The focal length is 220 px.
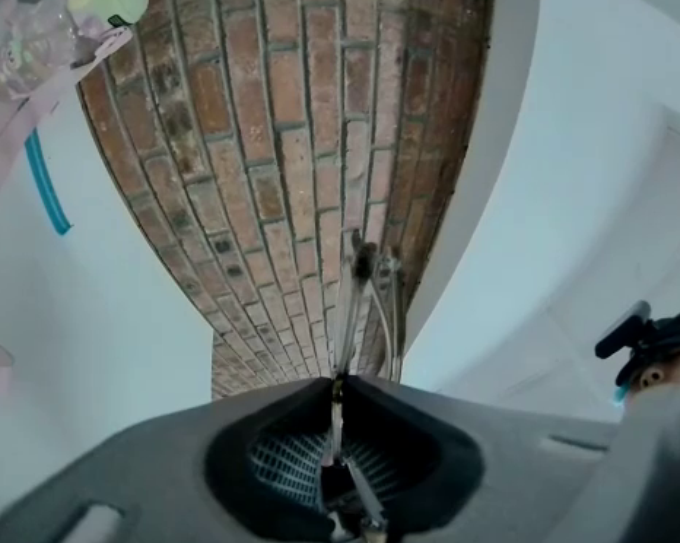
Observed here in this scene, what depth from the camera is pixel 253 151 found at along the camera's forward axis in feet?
1.103

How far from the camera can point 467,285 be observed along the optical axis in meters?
0.616

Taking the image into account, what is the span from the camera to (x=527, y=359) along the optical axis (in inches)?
22.84

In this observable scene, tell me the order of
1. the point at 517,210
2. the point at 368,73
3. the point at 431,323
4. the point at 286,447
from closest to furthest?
1. the point at 286,447
2. the point at 368,73
3. the point at 517,210
4. the point at 431,323

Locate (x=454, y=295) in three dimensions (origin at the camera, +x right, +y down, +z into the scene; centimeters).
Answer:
(36.7, 7.7, 65.8)

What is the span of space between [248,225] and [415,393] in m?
0.441

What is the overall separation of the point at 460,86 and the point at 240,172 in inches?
18.55

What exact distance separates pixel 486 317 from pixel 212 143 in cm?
86.4

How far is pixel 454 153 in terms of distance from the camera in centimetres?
45.8

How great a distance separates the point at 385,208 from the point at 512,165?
0.288 meters

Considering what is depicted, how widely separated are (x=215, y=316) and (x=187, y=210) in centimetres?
34.2

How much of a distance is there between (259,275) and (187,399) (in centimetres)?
34.4

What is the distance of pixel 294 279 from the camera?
0.592 meters

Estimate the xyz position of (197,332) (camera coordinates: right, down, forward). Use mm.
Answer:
(-383, 164, 524)

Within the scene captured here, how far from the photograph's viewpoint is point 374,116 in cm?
35.5

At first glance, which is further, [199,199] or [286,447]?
[199,199]

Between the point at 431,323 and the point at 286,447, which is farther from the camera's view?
the point at 431,323

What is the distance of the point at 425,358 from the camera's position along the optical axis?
101.6 centimetres

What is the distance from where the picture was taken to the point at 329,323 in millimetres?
828

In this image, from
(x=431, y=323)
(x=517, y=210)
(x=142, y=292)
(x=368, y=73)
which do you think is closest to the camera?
(x=368, y=73)

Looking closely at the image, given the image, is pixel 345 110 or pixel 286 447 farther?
pixel 345 110

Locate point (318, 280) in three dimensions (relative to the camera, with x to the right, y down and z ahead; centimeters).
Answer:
(-6.1, 2.7, 63.3)

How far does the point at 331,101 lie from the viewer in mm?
318
